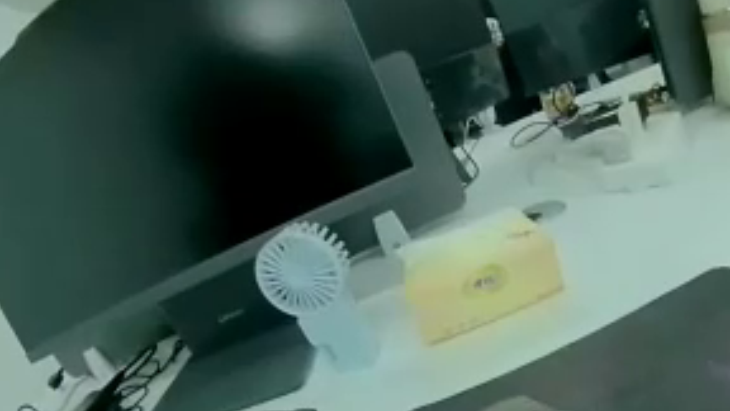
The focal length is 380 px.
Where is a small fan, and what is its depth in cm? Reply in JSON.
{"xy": [300, 267], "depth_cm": 28.4}
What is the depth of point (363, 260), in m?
0.561
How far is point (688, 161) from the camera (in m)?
0.415
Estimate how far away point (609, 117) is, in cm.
49.3
